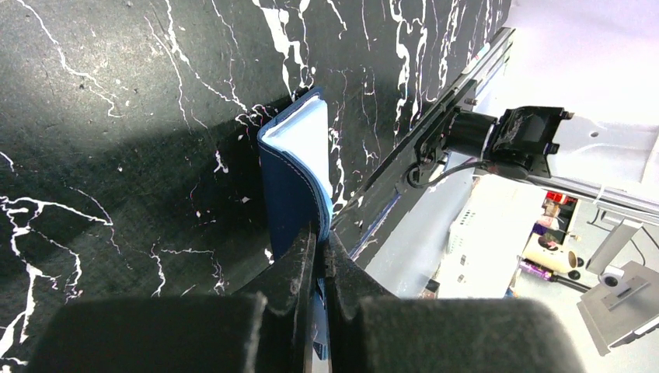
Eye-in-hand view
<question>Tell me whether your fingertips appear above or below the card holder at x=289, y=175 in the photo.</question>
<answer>The fingertips appear below the card holder at x=289, y=175 in the photo.</answer>
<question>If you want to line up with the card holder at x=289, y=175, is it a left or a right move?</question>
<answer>I'm going with left.</answer>
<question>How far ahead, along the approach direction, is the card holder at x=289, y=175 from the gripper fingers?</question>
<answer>About 2.2 cm, forward only.</answer>
